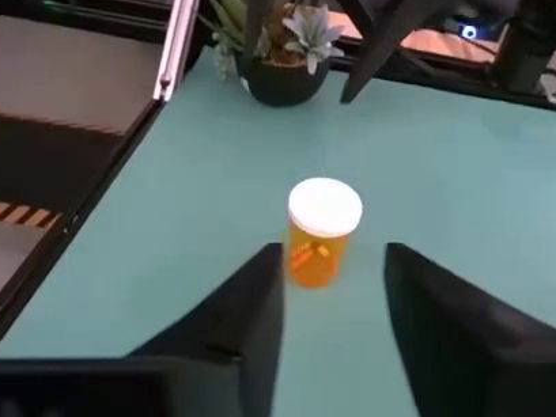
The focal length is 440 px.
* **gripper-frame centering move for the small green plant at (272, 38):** 0.039 meters to the left, 0.047 meters up
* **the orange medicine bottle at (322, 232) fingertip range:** 0.153 meters
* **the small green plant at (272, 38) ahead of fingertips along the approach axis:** 0.324 meters
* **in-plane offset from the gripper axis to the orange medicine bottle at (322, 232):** 0.001 meters to the right, 0.058 meters down
